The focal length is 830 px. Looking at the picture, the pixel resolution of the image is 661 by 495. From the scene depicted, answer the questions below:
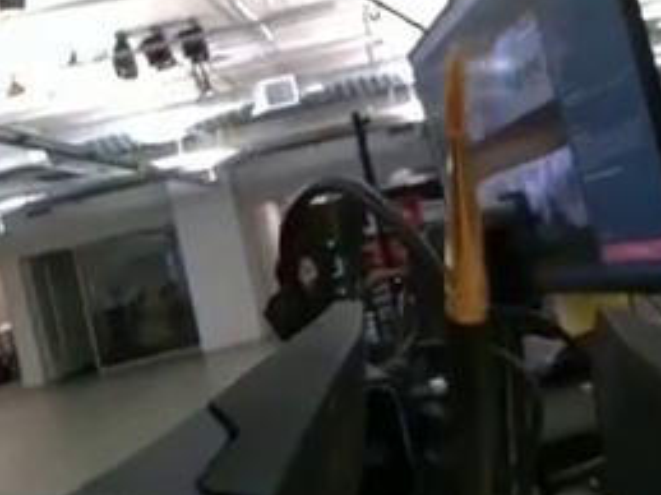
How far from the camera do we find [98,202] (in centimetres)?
577.1

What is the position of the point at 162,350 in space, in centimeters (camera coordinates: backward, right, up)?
(-574.4, -111.6, -68.5)

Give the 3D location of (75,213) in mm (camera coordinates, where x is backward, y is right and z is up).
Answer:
(-5787, -1716, 242)

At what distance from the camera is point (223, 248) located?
572.7cm

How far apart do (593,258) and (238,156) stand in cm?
485.0

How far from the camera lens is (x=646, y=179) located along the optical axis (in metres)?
0.74

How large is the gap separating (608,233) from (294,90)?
189.25 inches

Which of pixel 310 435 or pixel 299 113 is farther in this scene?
pixel 299 113

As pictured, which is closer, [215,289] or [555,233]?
[555,233]

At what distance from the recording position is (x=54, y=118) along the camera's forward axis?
5494 mm

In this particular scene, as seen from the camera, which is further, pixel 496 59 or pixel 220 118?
pixel 220 118

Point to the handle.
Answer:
[455,233]

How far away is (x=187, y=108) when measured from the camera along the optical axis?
5.55 metres

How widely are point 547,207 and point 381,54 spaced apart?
4662 mm

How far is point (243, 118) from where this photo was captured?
559.1 cm

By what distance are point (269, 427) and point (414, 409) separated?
213 mm

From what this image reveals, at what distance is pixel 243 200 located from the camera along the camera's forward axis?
5.71 m

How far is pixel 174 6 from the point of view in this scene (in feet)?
16.21
